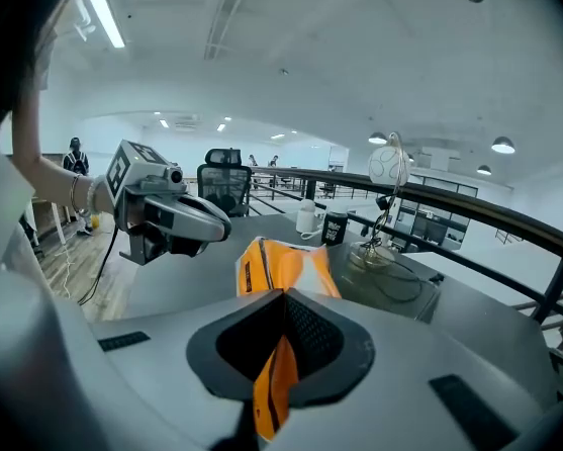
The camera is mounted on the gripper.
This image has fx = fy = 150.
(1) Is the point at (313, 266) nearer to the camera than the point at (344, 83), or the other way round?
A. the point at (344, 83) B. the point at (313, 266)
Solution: B.
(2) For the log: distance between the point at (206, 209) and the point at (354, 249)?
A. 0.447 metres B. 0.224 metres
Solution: A.
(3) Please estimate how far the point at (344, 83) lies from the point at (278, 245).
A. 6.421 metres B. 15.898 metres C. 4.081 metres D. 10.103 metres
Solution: C.
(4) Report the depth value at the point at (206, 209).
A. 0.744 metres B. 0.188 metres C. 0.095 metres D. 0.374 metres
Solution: B.
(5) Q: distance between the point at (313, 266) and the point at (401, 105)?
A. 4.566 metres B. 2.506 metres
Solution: A.
